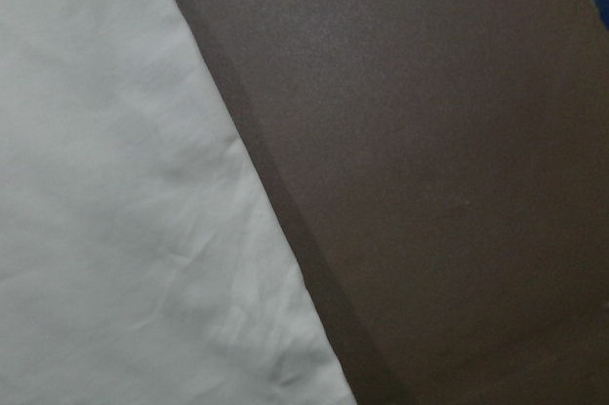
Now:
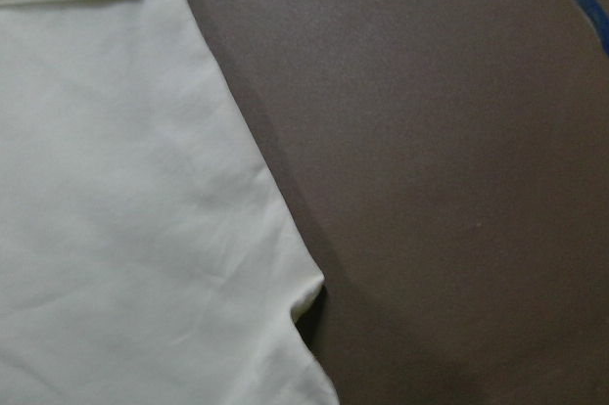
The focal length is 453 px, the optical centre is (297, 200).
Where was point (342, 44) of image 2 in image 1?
[324, 11]
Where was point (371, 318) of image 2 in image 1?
[349, 302]
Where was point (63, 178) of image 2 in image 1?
[18, 149]
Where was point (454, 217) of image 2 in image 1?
[441, 195]
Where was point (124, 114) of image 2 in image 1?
[88, 81]
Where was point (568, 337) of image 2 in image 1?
[562, 325]
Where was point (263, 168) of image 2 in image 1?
[236, 140]
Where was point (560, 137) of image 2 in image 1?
[555, 111]
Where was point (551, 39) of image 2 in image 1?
[546, 9]
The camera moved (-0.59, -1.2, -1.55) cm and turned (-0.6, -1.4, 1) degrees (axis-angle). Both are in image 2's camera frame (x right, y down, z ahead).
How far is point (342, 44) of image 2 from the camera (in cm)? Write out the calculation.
Same point in image 1: (324, 11)
Lens distortion: small
Corrected for the turn = (324, 11) rotated by (0.6, 1.4, -1) degrees = (332, 5)
Parallax in y = 5 − 44 = -39 px
Pixels from centre = 5 − 200 = -195 px
Depth = (focal length × move down − pixels from centre × move ahead) / parallax = (453 × (-1.2) − (-195) × (-1.55)) / (-39) = (-543.6 − 302.25) / (-39) = -845.85 / (-39) = 21.7 cm
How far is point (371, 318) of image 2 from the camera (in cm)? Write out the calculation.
Same point in image 1: (349, 302)
Lens distortion: small
Corrected for the turn = (349, 302) rotated by (0.6, 1.4, -1) degrees = (362, 296)
Parallax in y = 296 − 318 = -22 px
Pixels from centre = 296 − 200 = 96 px
Depth = (focal length × move down − pixels from centre × move ahead) / parallax = (453 × (-1.2) − 96 × (-1.55)) / (-22) = (-543.6 − (-148.8)) / (-22) = -394.8 / (-22) = 17.9 cm
